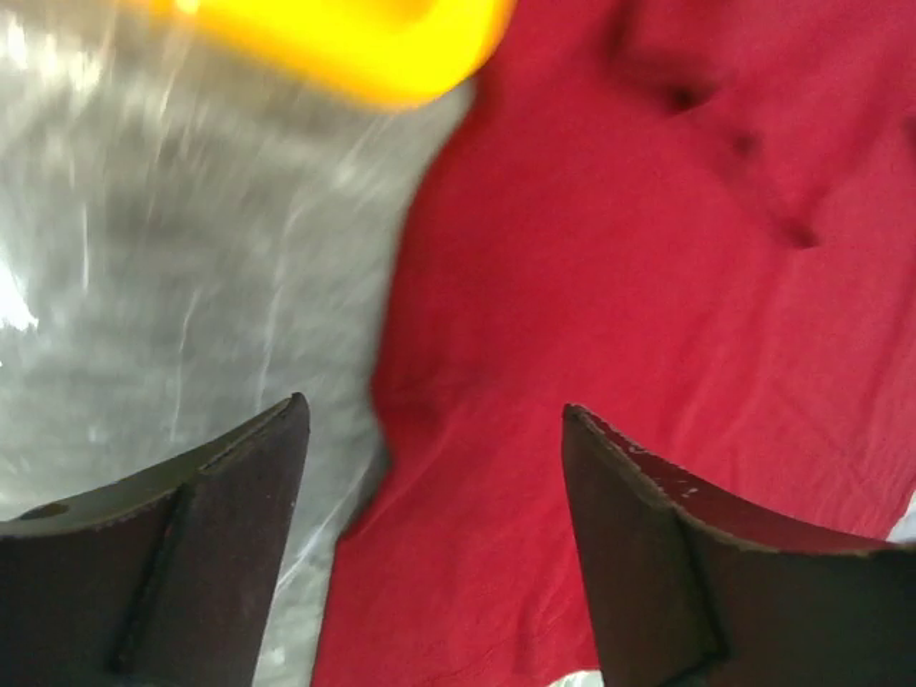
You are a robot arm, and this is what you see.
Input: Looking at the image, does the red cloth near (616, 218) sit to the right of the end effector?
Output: Yes.
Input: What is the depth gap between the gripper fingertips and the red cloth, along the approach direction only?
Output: Roughly 9 cm.
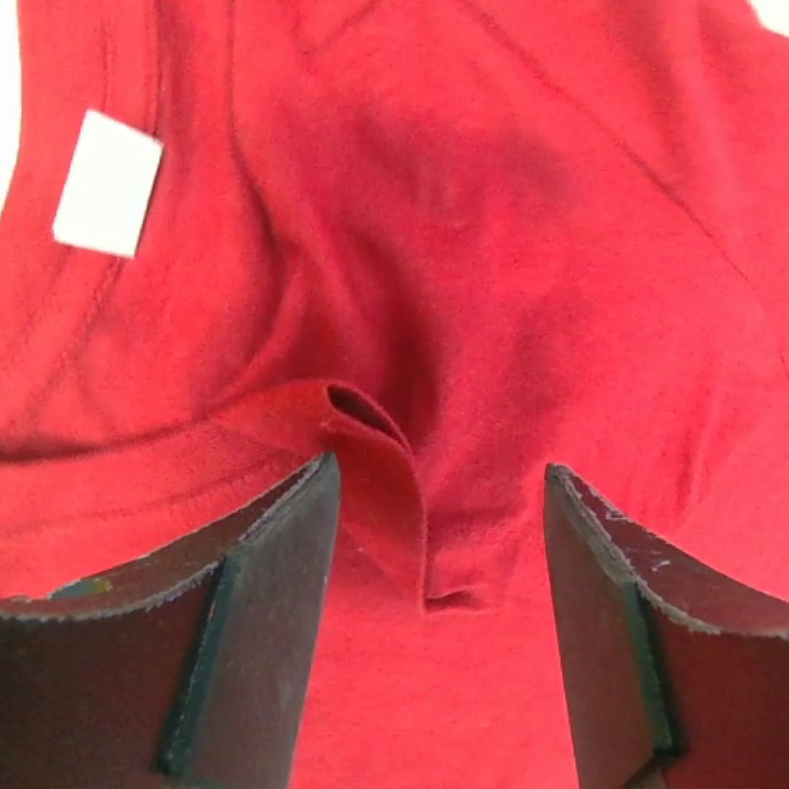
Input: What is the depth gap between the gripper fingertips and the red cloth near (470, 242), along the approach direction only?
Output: Roughly 7 cm.
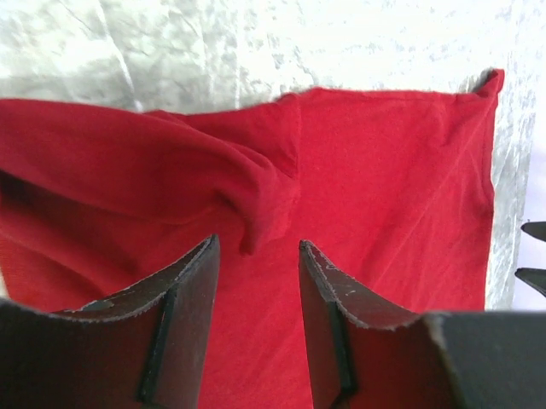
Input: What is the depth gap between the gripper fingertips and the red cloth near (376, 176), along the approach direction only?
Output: Roughly 14 cm.
